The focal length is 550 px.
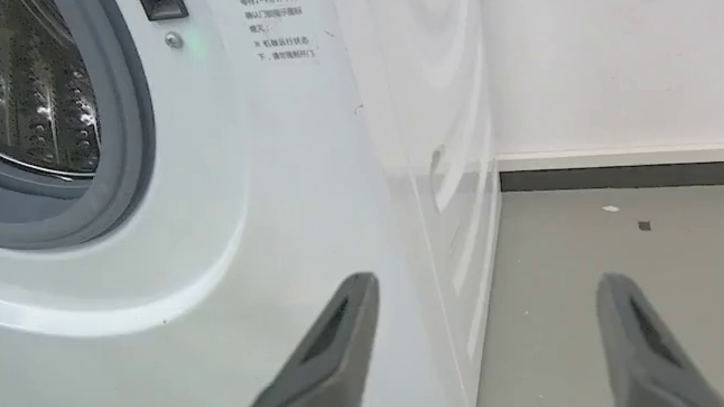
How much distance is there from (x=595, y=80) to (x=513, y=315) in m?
0.356

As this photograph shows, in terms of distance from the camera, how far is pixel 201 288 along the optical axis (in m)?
0.439

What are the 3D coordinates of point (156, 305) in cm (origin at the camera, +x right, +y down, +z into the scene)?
(-16.4, 8.4, 48.0)

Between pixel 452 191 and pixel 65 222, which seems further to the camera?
pixel 452 191

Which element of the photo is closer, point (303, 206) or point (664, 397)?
point (664, 397)

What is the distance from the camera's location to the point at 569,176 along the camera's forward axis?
2.793ft

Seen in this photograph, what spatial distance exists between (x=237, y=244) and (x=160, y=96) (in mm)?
101

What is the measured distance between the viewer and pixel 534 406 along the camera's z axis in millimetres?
578

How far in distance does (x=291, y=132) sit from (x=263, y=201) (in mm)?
56

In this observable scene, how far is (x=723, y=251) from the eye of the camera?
675 mm

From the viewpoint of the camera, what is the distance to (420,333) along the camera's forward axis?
40.2 cm

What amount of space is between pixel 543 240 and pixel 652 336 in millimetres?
745

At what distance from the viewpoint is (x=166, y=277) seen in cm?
46.4

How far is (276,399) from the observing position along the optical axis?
3.25 inches

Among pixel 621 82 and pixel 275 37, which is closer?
pixel 275 37

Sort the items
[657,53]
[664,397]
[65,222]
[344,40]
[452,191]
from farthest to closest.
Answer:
[657,53]
[452,191]
[65,222]
[344,40]
[664,397]

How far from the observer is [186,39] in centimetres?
33.0

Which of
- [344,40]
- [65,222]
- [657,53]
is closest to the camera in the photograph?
[344,40]

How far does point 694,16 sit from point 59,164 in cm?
74.1

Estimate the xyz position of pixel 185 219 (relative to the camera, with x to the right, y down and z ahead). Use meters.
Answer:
(-0.121, 0.012, 0.420)

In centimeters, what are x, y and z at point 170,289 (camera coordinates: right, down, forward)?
(-14.8, 7.0, 46.8)

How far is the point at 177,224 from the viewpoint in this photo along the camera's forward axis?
1.394 feet

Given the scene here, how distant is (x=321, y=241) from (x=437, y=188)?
131 mm
